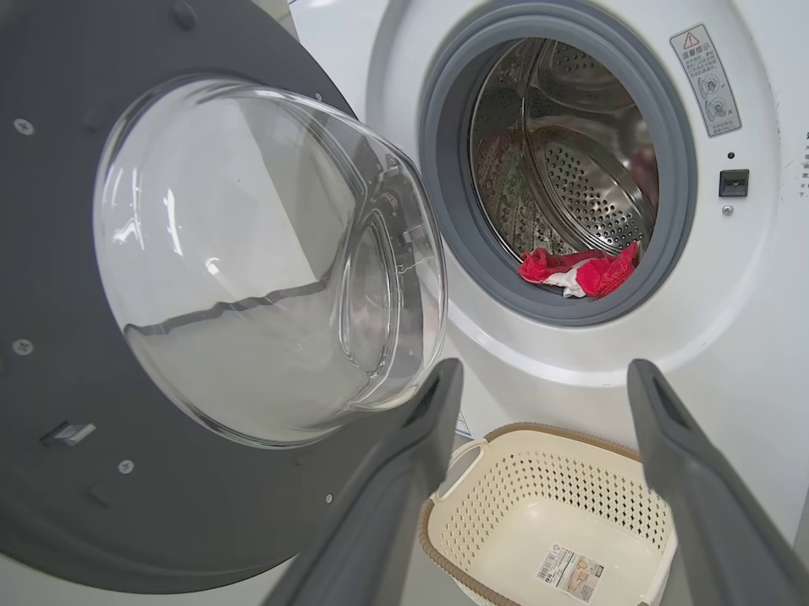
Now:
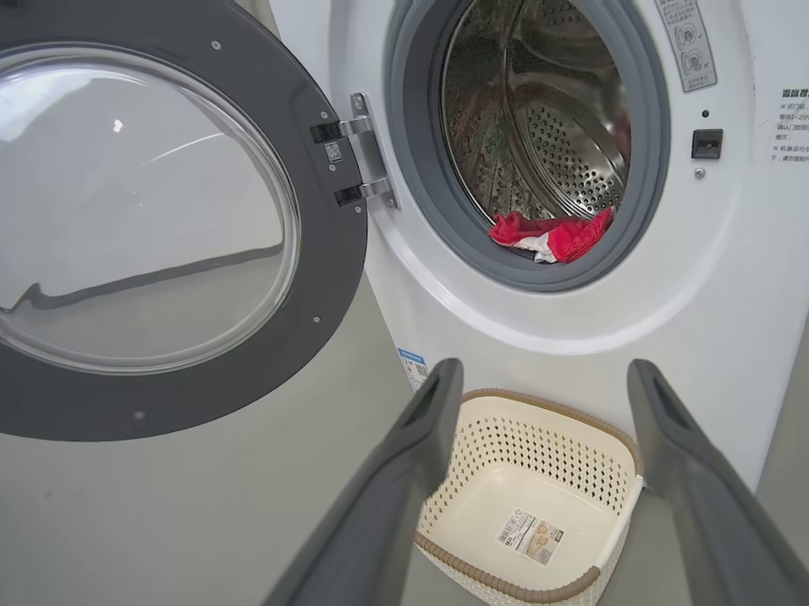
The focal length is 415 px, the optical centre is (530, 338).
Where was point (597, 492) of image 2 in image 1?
[635, 524]
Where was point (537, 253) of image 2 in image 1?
[566, 289]
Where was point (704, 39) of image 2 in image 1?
[727, 88]
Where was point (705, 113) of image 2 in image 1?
[730, 155]
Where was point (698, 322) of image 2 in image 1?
[733, 352]
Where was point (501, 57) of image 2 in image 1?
[520, 104]
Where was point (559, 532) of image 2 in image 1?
[599, 567]
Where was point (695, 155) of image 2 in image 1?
[722, 194]
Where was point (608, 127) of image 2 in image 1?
[625, 163]
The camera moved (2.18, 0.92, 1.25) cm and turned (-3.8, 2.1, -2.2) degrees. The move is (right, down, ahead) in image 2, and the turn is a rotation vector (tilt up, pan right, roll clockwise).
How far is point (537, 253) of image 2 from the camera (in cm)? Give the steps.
Same point in image 1: (566, 289)
Lens distortion: small
With the camera's turn undone = (566, 289) rotated by (3.8, -2.1, 2.2) degrees = (553, 262)
Shift in x = 553 − 537 = 16 px
Pixels from centre = 553 − 530 = 23 px
Depth = (focal length × move right − pixels from centre × move ahead) / shift = (415 × 2.18 − 23 × 1.25) / 16 = (904.7 − 28.75) / 16 = 875.95 / 16 = 54.7 cm
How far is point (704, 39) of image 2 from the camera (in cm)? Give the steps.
Same point in image 1: (727, 88)
Lens distortion: small
With the camera's turn undone = (727, 88) rotated by (3.8, -2.1, 2.2) degrees = (727, 62)
Shift in x = 727 − 704 = 23 px
Pixels from centre = 727 − 530 = 197 px
Depth = (focal length × move right − pixels from centre × move ahead) / shift = (415 × 2.18 − 197 × 1.25) / 23 = (904.7 − 246.25) / 23 = 658.45 / 23 = 28.6 cm
